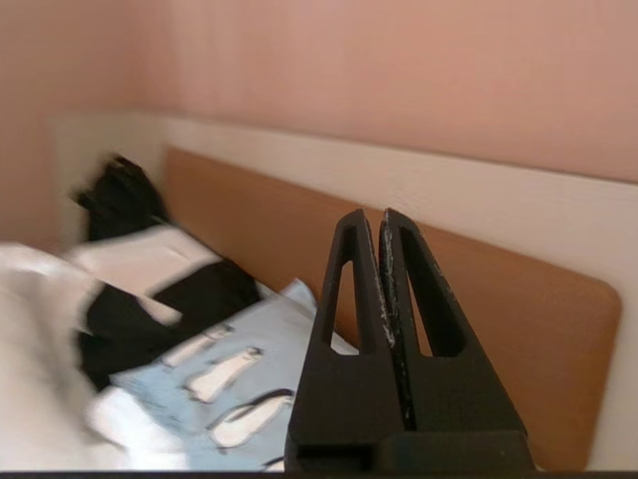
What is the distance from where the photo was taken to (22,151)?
6.930 feet

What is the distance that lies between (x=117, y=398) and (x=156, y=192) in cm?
124.5

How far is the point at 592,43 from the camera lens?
527 millimetres

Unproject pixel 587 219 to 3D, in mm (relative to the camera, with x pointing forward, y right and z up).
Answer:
(508, 320, 23)

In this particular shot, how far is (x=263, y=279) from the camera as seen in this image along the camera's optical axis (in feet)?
4.002

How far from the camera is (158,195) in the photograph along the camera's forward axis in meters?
1.971

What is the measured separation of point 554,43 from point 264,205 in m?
0.734

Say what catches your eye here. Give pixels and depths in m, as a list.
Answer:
- brown headboard (496, 321): 0.592 m
- cream surround (523, 197): 0.572 m
- penguin pillow (228, 376): 0.679 m

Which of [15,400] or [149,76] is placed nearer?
[15,400]

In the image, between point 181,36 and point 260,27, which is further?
point 181,36

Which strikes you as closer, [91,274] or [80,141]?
[91,274]

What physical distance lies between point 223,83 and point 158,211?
715 mm

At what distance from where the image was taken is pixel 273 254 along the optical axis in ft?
3.709

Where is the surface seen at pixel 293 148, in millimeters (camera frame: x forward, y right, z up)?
(1037, -59, 211)

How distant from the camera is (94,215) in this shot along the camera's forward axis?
74.04 inches

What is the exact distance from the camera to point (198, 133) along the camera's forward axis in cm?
152.4

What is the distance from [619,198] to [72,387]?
1098 millimetres

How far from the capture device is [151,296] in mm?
1261
